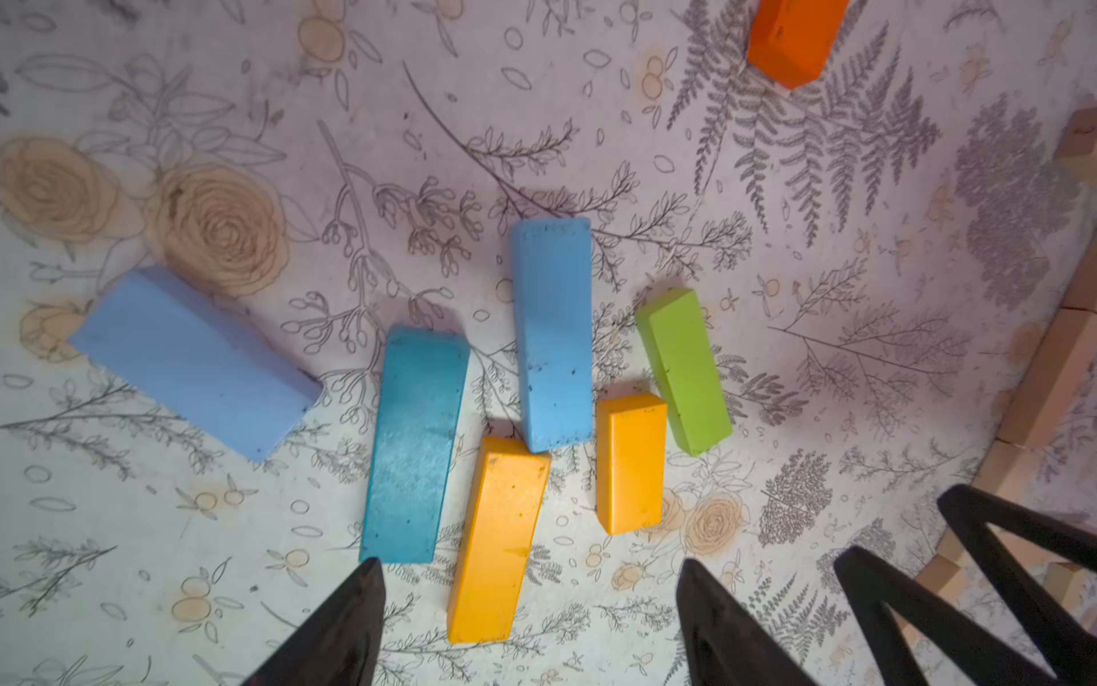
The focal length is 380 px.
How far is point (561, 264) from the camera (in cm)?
14.2
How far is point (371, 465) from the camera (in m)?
0.14
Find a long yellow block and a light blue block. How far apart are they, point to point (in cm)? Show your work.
Long yellow block: at (512, 473), depth ≈ 15.9 cm
Light blue block: at (550, 244), depth ≈ 13.9 cm
Offset across the image ≈ 8.5 cm
Depth offset = 15.9 - 13.9 = 2.0 cm
Straight-line distance = √(offset across the image² + depth offset²) = √(8.5² + 2.0²) = 8.7 cm
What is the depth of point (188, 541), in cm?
14.3
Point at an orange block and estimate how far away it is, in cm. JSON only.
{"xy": [794, 32], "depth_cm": 14.4}
